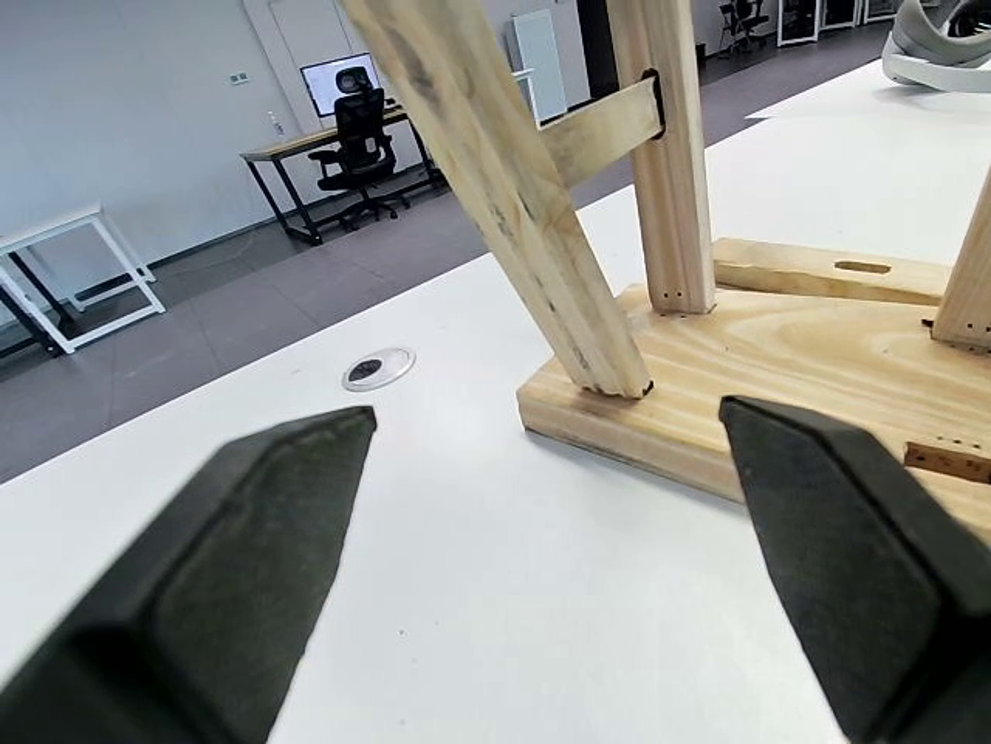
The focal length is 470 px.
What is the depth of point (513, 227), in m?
0.182
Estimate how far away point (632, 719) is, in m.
0.154
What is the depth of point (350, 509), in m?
0.086
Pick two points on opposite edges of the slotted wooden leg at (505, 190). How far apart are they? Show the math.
True size ≈ 3.9 cm
Endpoints: (469, 212), (554, 161)
Size in pixels = √((554 - 469)² + (212 - 161)²) = 99 px
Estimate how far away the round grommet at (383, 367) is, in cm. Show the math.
True size ≈ 5.9 cm
Endpoints: (343, 381), (413, 358)
Size in pixels = √((413 - 343)² + (381 - 358)²) = 74 px
Distance from the camera = focal length · true size / size in pixels = 470 · 5.9 / 74 = 37.5 cm
